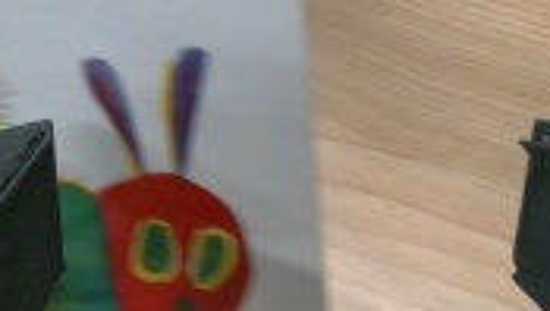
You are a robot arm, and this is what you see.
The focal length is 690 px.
### When you look at this photo, can you tell me which of the two, the spot at pixel (381, 168) or the spot at pixel (4, 246), is positioned farther away from the camera that took it?
spot at pixel (381, 168)

### When you look at this photo, can you tell me which of the two, the spot at pixel (372, 39) or the spot at pixel (14, 259), is positioned farther away from the camera that took it?
spot at pixel (372, 39)

### When you look at this photo, can you tell me which of the two, the spot at pixel (410, 293) or the spot at pixel (143, 300), is positioned farther away from the camera that took it?
spot at pixel (410, 293)

### What depth does the camera see the spot at pixel (124, 32) at (metres)?
0.11

